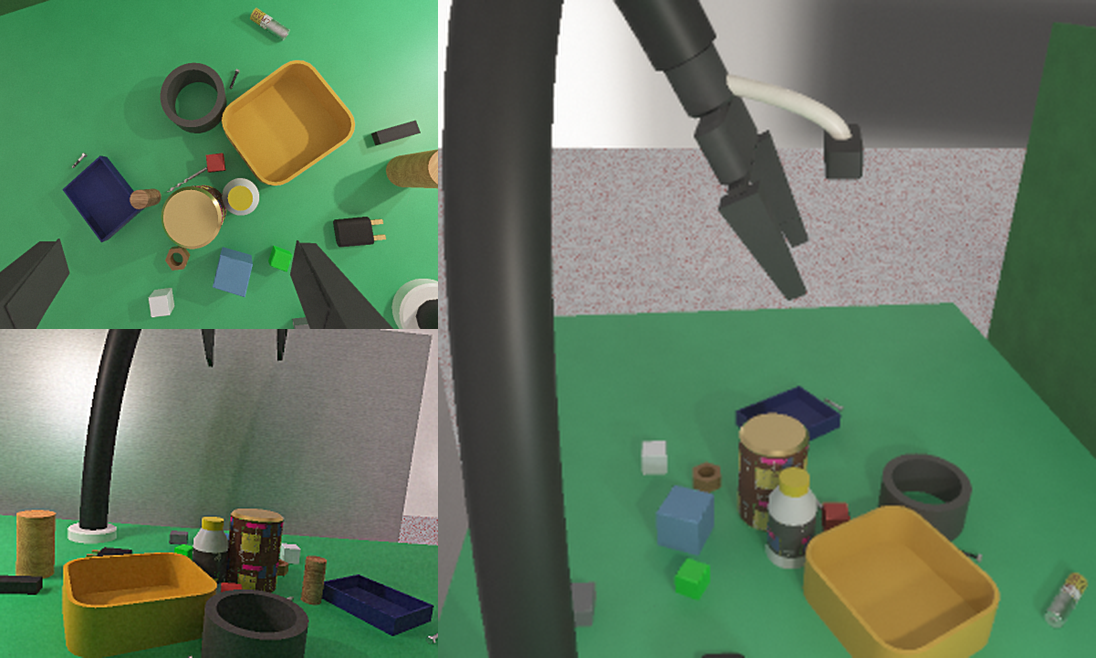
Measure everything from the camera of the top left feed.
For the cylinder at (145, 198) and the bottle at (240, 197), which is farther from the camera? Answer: the cylinder
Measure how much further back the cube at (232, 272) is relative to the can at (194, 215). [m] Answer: approx. 0.054 metres
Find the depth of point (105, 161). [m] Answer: approx. 0.406 metres
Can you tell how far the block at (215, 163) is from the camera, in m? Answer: approx. 0.383 metres
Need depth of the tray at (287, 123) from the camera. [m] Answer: approx. 0.401 metres
